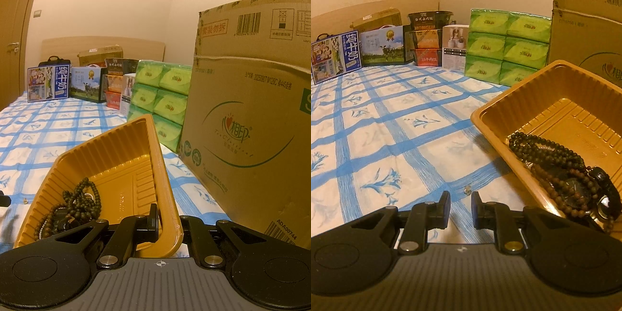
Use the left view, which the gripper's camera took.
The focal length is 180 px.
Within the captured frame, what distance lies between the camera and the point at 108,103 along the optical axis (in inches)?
33.83

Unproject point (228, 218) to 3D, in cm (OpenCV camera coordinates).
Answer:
(13.4, 11.5, 29.4)

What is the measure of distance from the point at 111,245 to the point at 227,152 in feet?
0.911

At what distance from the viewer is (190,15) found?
123.5cm

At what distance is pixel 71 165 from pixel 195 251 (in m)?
0.326

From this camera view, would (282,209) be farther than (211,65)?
No

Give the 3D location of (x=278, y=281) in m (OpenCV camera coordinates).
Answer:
(0.037, 0.038, 0.034)

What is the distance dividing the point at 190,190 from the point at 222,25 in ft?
1.095

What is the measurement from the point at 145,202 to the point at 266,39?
275 millimetres

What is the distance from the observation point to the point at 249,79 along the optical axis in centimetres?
22.3

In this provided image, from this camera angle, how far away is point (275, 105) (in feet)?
0.618

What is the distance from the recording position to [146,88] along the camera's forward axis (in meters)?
0.561

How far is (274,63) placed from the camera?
17.4 cm

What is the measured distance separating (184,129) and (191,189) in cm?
17.1

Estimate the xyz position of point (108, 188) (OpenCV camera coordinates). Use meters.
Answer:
(-0.075, 0.052, 0.275)

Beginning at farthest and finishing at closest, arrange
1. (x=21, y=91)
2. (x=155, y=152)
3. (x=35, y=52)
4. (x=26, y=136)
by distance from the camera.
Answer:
1. (x=21, y=91)
2. (x=35, y=52)
3. (x=26, y=136)
4. (x=155, y=152)

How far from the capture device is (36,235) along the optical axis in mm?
176

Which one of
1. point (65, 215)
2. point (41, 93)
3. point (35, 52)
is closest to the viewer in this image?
point (65, 215)

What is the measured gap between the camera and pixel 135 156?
0.314m

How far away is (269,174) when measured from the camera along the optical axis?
0.210 metres

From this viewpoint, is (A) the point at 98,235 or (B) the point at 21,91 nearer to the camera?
(A) the point at 98,235

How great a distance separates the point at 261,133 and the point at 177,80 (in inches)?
12.19

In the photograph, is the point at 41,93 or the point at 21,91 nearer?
the point at 41,93
